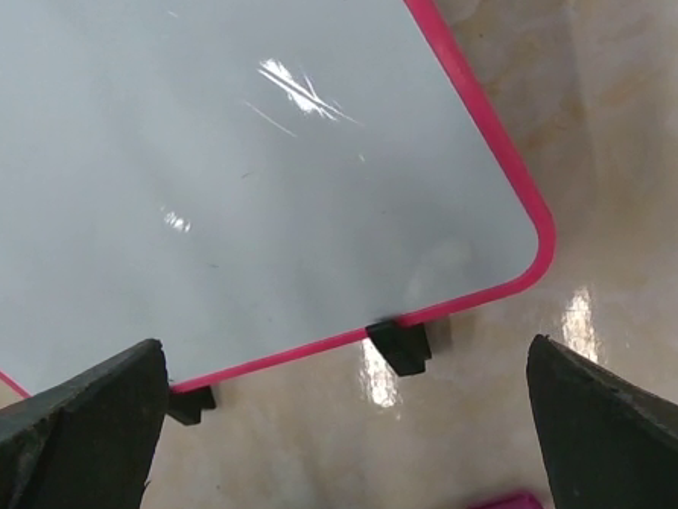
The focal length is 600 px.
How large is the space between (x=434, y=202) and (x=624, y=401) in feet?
0.384

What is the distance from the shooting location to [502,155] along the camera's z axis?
188 mm

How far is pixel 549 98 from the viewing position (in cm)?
23.3

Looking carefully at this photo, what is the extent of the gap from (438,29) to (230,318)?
16.3 cm

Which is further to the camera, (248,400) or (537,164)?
(248,400)

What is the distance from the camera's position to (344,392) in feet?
0.991

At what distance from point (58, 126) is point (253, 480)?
8.62 inches

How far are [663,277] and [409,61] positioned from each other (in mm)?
127

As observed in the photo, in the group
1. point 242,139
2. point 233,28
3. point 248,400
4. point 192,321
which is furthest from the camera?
point 248,400

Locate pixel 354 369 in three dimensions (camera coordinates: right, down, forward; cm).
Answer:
(0.8, 5.8, 29.7)

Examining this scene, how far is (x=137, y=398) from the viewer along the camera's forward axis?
4.94 inches

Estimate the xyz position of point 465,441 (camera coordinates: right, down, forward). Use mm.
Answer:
(58, 86, 269)

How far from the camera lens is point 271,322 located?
272 millimetres

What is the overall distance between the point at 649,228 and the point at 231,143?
0.158m

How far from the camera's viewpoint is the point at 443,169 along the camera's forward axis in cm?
19.8

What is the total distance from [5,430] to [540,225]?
0.545 feet

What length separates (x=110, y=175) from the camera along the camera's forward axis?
9.63 inches

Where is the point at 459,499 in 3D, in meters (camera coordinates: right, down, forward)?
(0.057, 0.115, 0.274)

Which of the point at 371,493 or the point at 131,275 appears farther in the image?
the point at 371,493

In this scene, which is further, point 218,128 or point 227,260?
point 227,260

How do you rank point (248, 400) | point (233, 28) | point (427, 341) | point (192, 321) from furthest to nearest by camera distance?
point (248, 400) → point (192, 321) → point (427, 341) → point (233, 28)

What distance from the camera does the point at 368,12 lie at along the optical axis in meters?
0.173

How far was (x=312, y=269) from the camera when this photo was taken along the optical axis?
0.800 ft
